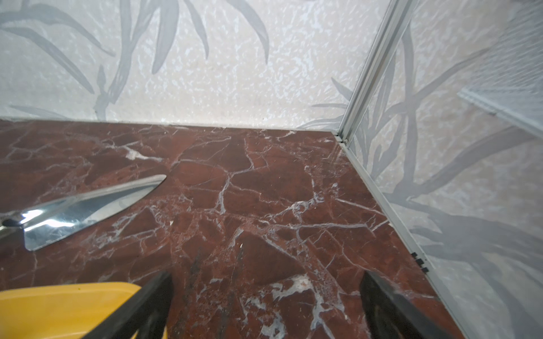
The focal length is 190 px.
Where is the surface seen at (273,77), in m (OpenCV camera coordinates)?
(0.019, -0.200, 0.437)

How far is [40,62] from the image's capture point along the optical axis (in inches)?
14.21

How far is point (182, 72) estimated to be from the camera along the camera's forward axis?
1.328 ft

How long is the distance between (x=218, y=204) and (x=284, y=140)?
0.218m

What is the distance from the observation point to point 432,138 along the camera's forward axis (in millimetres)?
327

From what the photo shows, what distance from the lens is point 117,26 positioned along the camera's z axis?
1.132 ft

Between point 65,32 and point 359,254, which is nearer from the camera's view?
point 359,254

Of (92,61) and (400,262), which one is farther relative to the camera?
(92,61)

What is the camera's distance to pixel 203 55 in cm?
39.0

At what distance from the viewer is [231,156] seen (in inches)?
14.90

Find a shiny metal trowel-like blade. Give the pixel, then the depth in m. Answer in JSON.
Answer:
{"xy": [88, 211], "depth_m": 0.247}

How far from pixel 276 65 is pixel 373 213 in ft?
1.119

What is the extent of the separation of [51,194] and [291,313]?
0.360 meters

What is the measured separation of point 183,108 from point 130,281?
1.149 feet

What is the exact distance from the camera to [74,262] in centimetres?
21.8

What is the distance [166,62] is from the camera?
15.32 inches

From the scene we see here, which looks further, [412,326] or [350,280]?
[350,280]

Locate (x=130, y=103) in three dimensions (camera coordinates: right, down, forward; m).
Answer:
(-0.299, -0.141, 0.428)
